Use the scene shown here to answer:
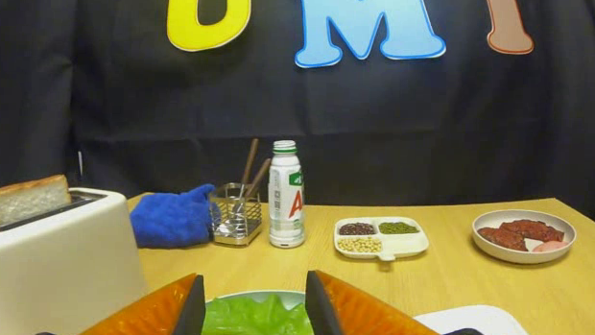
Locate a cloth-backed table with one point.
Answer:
(592, 295)

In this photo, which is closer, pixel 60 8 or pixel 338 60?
pixel 338 60

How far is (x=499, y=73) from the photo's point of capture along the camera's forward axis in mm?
629

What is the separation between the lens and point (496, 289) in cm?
34.5

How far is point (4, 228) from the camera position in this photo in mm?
176

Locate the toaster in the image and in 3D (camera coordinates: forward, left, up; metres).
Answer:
(44, 267), at (0.191, 0.210, -0.103)

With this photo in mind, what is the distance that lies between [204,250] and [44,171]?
2.639ft

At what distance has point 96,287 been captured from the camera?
251 mm

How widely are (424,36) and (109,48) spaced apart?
0.967 metres

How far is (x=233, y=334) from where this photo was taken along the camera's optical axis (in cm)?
25.9

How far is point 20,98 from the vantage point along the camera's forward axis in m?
0.727

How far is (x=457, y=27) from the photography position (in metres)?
0.618

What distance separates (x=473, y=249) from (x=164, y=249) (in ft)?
1.792

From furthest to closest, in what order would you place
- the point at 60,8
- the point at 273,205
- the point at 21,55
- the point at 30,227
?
the point at 60,8 → the point at 21,55 → the point at 273,205 → the point at 30,227

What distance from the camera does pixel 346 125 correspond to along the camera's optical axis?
2.385ft

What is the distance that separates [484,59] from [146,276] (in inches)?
34.11

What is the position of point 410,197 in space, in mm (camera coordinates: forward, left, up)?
(735, -277, -84)

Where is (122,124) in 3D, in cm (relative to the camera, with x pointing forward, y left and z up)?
(88.2, 55.3, 15.5)

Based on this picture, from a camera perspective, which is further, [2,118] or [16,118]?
[16,118]
